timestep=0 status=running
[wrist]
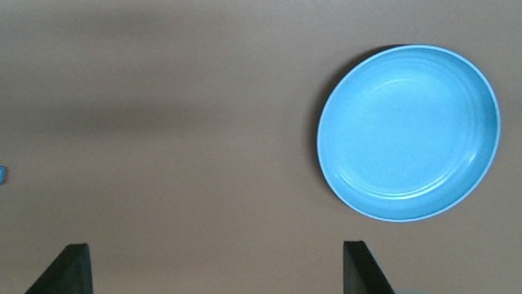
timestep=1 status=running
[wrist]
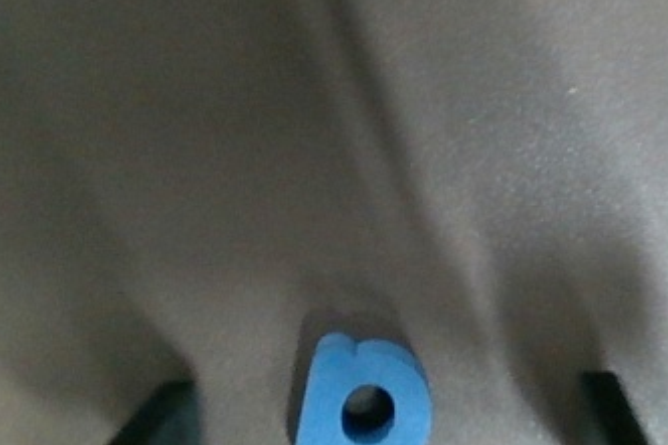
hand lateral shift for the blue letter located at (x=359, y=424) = left: 0.5 centimeters
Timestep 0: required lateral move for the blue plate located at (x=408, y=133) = right
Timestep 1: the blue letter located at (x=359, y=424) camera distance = 14.8 centimeters
